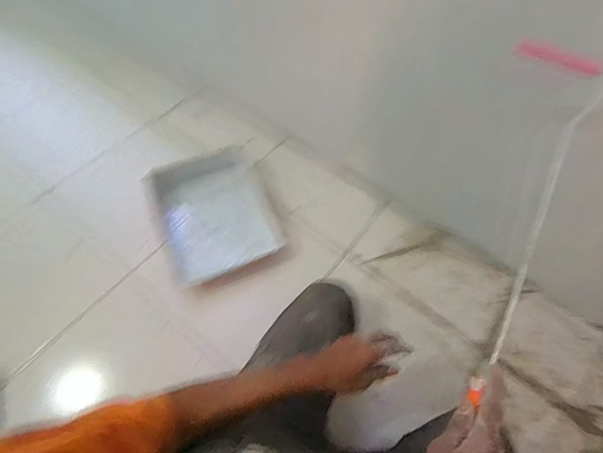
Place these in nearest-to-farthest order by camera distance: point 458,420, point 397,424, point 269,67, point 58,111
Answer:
1. point 458,420
2. point 397,424
3. point 58,111
4. point 269,67

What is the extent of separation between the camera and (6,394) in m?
0.73

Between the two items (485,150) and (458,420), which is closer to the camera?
(458,420)

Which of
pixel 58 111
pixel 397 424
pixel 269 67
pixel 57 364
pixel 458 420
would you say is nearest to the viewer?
pixel 458 420

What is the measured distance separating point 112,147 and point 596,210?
51.83 inches

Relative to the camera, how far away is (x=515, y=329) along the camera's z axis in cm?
80.0

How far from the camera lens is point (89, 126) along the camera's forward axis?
1006mm

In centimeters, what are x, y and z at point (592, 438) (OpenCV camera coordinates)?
(61.1, 44.4, 68.5)

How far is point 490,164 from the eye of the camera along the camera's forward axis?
84.0cm

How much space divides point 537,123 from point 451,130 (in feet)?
0.61

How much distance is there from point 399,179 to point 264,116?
50.4cm

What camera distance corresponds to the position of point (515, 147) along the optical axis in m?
0.80

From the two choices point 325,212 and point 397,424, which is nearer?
point 397,424

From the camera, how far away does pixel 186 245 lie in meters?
0.85

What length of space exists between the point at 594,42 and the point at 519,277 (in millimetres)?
583

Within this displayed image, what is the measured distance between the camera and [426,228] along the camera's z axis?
3.083 ft

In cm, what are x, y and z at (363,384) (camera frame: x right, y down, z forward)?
(9.3, 23.7, 49.1)

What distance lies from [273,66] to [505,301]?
3.123 ft

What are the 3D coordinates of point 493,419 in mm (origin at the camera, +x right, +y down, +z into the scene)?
(208, 209, 354)

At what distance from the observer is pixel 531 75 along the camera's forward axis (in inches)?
28.82

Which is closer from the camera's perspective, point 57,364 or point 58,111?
point 57,364

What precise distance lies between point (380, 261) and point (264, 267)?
312mm

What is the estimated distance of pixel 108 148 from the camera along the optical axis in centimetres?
105.8
